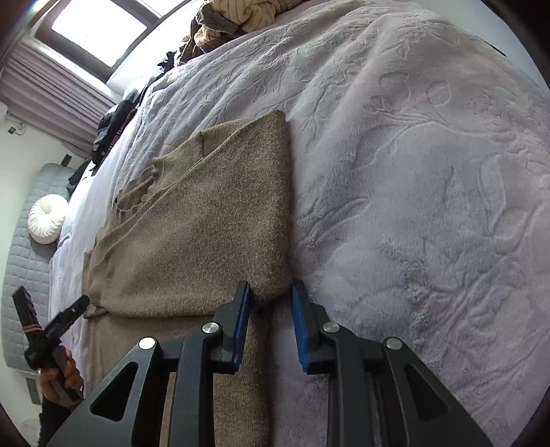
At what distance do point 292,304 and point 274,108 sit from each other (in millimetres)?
180

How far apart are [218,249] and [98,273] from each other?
29.9 centimetres

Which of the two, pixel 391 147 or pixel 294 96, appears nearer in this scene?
pixel 391 147

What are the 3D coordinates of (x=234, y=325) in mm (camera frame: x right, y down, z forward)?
(-15, 38, 80)

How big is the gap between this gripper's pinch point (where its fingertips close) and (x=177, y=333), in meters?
0.084

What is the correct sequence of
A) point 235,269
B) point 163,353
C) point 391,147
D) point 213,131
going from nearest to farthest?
point 163,353
point 391,147
point 235,269
point 213,131

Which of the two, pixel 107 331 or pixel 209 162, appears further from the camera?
pixel 107 331

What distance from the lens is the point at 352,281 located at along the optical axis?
0.094m

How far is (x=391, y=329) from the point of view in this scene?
7.3 centimetres

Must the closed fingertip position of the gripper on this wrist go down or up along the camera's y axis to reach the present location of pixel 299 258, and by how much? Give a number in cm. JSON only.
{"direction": "up", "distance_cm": 2.3}

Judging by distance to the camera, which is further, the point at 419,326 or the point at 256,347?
the point at 256,347

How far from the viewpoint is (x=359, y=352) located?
2.40 inches

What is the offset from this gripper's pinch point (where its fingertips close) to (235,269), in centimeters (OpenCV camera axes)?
(-2.3, -1.4, 0.1)

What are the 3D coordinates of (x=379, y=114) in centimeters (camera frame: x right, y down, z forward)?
(7.0, -7.7, 10.7)

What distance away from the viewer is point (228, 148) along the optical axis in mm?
173

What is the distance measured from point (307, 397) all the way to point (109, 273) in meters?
0.312

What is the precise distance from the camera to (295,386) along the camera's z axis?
8.8cm

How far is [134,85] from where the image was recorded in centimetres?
70.3

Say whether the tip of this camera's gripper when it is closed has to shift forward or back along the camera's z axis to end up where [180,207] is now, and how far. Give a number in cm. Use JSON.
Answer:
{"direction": "forward", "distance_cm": 5.7}

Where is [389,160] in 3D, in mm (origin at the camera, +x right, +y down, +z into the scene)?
(66, -41, 99)

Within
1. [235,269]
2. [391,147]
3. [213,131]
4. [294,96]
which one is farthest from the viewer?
[213,131]

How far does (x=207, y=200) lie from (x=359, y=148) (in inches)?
4.76

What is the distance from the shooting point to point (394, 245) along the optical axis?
86 millimetres

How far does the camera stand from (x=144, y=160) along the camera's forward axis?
0.970ft

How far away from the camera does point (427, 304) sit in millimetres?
67

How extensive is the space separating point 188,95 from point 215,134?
0.582 feet

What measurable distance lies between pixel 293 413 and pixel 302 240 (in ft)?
0.324
